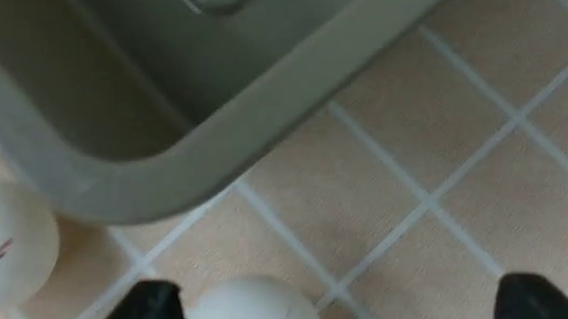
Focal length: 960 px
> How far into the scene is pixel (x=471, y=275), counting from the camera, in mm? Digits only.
292
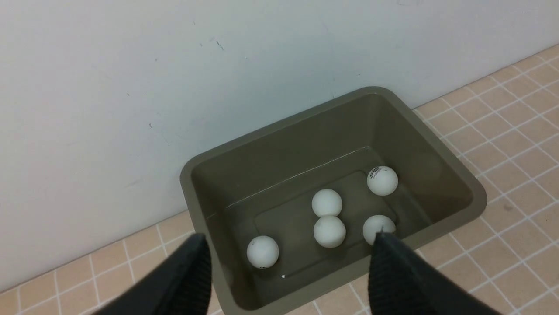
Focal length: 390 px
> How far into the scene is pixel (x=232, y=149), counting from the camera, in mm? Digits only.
499
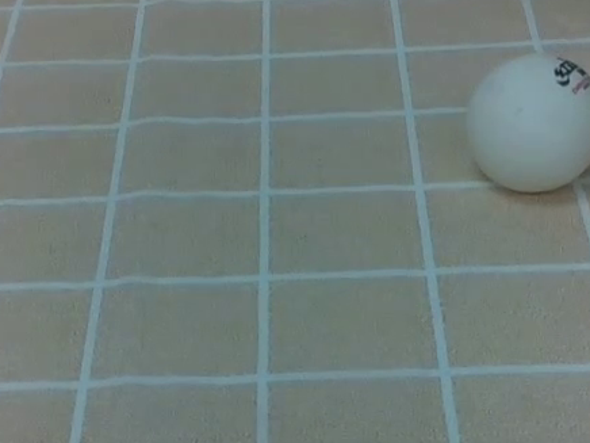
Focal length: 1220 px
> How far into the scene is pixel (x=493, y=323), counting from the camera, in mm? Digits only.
338
